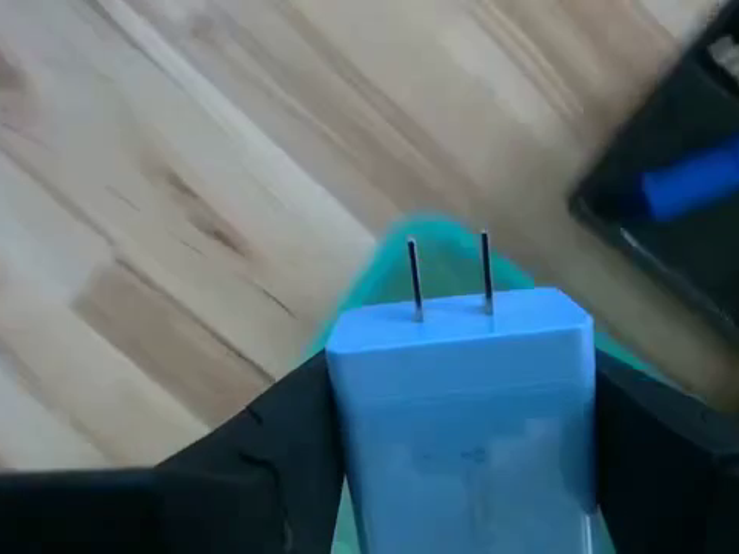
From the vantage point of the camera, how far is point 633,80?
0.717 ft

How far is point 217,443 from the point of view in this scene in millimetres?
66

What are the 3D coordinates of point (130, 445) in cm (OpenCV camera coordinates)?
(-12.4, 8.8, 27.3)

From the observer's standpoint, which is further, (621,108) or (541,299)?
(621,108)

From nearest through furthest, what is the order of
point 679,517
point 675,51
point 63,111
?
point 679,517, point 675,51, point 63,111

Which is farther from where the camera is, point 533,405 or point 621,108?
point 621,108

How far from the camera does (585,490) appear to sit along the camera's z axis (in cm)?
8.1

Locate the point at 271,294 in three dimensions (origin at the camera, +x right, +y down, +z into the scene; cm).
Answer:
(-4.8, 0.9, 25.3)

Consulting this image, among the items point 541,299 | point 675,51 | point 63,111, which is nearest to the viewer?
point 541,299

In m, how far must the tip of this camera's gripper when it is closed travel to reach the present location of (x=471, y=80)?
0.165

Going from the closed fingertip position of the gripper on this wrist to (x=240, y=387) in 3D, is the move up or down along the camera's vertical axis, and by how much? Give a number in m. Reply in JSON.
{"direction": "down", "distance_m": 0.038}

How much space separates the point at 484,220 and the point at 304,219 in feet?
0.286

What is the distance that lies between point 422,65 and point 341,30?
41mm

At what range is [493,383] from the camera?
0.256 feet

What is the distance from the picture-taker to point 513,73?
0.738 feet

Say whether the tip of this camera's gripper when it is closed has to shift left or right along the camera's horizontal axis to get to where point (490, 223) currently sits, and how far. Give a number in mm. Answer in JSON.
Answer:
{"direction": "right", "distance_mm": 36}

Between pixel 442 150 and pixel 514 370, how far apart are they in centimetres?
17.4

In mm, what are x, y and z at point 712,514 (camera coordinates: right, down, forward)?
(42, 30, 57)

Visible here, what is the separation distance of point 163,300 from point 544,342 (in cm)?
22.5

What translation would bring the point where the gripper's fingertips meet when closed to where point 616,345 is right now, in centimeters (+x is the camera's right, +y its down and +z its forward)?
(10.0, 1.6, 12.8)

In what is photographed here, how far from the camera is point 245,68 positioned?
9.46 inches

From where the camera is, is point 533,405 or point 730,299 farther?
point 730,299

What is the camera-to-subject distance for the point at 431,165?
23.5 centimetres

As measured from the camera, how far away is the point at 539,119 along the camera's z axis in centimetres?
22.6

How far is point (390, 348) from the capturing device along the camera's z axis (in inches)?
3.12

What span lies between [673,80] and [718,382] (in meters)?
0.148
